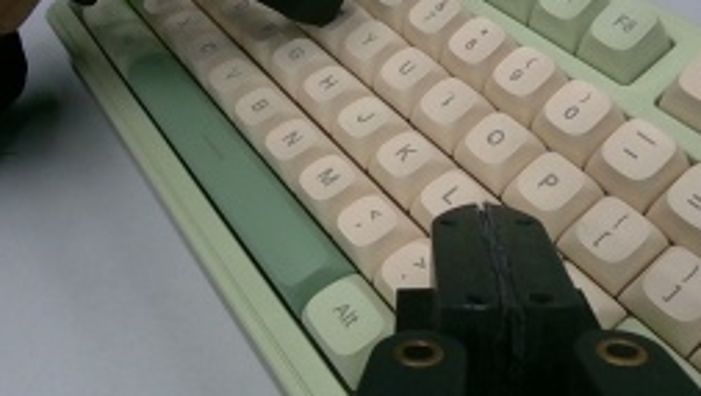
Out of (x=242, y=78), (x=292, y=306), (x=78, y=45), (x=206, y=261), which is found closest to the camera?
(x=292, y=306)

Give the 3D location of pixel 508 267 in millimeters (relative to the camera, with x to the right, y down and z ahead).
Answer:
(21, 9, 76)

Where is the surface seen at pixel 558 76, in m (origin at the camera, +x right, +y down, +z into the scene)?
(0.054, -0.032, 0.152)

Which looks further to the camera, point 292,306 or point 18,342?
point 18,342

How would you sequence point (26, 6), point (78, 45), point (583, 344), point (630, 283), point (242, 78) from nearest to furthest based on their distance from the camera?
point (583, 344), point (630, 283), point (242, 78), point (26, 6), point (78, 45)

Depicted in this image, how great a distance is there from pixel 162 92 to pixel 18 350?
0.09 meters

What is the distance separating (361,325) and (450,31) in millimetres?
91

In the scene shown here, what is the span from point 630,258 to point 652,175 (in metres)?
0.02

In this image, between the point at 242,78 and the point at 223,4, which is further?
the point at 223,4

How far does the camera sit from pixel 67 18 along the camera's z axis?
0.835ft

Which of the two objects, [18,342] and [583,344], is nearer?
[583,344]

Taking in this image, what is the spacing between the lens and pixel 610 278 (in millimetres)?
122

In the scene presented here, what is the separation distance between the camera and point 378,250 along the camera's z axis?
0.468ft

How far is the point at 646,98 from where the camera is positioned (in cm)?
14.6

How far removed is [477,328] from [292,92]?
13.2 centimetres

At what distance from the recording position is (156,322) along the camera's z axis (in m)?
0.18

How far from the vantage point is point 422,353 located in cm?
6.7

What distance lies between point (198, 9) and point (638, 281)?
177 mm

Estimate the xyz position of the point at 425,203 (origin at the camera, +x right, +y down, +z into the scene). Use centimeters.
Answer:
(1.9, 0.1, 14.6)

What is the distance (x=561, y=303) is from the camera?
0.07 m

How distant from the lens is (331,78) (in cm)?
18.1

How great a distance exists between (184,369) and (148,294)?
0.100ft

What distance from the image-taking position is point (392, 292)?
0.14m
